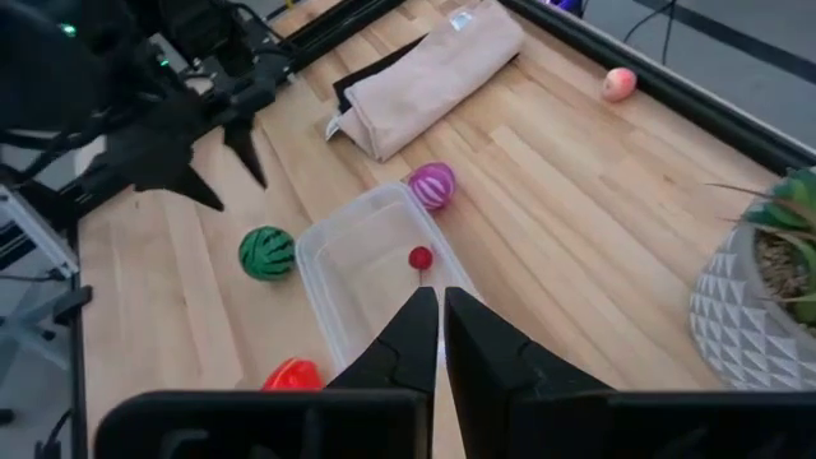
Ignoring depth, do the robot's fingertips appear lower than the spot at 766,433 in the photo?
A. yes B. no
B
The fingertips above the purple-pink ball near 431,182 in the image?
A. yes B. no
B
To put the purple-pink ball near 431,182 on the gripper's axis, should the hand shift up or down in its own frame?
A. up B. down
B
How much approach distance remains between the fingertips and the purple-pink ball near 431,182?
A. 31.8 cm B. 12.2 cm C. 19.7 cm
A
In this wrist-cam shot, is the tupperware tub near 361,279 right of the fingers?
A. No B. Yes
A
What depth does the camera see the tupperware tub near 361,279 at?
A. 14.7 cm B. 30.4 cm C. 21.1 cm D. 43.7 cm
D
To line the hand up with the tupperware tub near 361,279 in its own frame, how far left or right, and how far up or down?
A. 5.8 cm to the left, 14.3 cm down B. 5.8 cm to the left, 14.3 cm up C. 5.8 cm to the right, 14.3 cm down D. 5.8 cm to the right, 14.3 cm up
A
